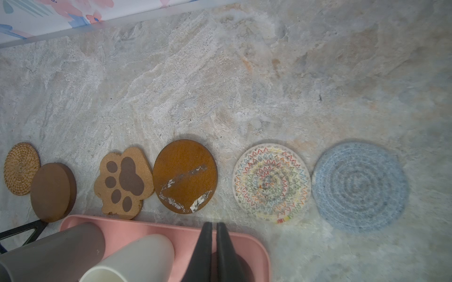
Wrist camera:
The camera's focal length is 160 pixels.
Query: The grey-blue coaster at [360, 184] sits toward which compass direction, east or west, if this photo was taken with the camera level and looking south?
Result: west
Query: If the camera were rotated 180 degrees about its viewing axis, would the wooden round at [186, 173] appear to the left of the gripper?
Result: no
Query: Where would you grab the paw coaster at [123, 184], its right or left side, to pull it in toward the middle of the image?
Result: right
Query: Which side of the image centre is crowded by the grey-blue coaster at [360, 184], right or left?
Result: right
